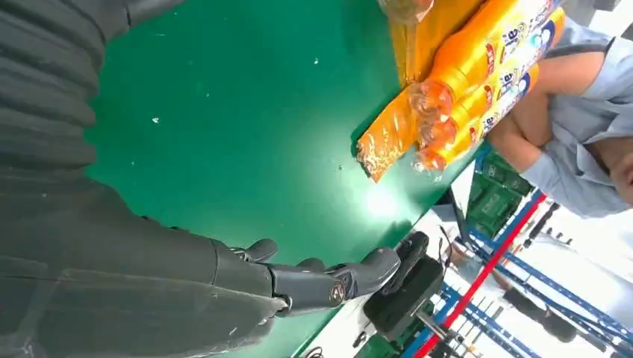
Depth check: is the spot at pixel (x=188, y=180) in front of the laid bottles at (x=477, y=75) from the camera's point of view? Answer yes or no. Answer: yes
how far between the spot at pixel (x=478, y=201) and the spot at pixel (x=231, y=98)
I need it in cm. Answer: That's roughly 284.7 cm.
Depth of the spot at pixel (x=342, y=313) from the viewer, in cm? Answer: Depth: 86.2 cm.
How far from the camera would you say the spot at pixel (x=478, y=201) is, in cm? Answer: About 272.7 cm.
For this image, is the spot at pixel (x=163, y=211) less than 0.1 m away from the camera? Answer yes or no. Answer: no
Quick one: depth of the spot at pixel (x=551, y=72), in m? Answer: Around 0.605 m.
